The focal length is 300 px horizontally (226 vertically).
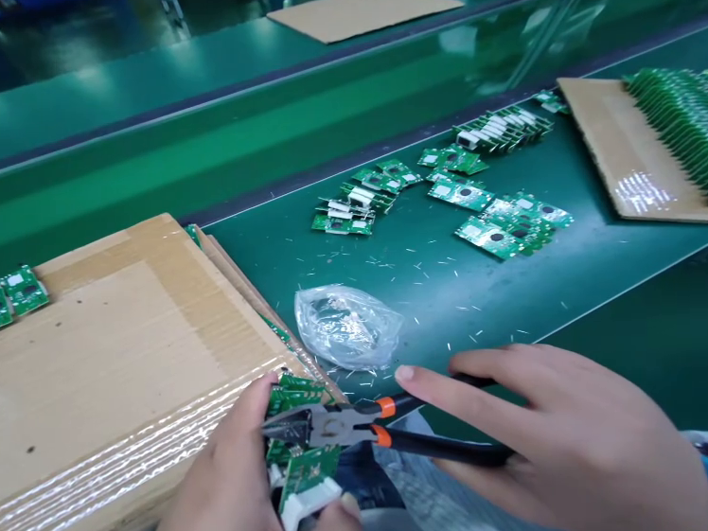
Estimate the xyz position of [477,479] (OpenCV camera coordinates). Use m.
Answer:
(0.057, 0.134, 0.147)

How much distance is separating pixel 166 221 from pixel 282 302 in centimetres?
18.1

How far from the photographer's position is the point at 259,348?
0.770ft

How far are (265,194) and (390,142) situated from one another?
0.715 ft

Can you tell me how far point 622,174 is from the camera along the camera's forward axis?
46.7 centimetres

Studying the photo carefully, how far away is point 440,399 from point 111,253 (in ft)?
1.129

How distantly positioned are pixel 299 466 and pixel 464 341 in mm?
238

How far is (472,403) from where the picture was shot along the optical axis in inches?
5.26

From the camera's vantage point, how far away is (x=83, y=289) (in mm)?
251

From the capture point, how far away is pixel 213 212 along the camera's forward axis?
384mm

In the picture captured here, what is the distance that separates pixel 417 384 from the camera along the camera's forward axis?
143mm

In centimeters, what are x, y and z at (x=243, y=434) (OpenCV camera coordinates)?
(-5.0, 10.1, 12.0)

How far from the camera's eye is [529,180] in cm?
46.3

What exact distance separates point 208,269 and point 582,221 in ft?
1.451

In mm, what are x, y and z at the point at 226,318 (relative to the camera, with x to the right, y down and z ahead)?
(-115, 63, 247)

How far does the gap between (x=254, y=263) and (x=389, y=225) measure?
177 millimetres

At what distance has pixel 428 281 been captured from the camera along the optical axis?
13.86 inches

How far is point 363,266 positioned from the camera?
35.5 centimetres
